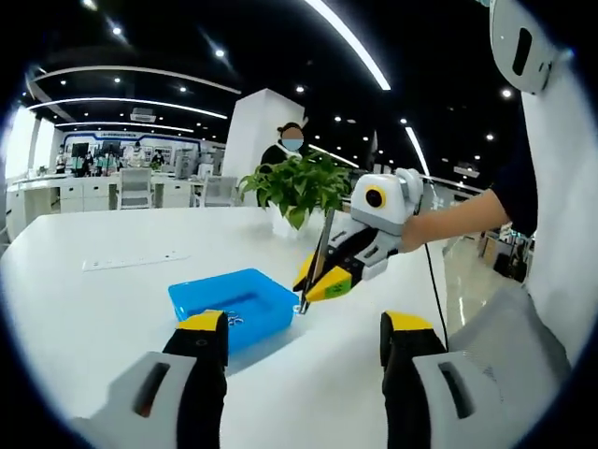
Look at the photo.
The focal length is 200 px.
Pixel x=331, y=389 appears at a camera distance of 0.17m.
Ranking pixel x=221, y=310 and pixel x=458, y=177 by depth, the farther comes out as pixel x=458, y=177.
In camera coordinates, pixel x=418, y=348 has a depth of 0.06m.
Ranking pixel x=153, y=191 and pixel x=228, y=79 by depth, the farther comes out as pixel x=228, y=79.
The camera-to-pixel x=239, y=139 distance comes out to 3.34m.
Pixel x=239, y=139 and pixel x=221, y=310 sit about 3.67m from each other.
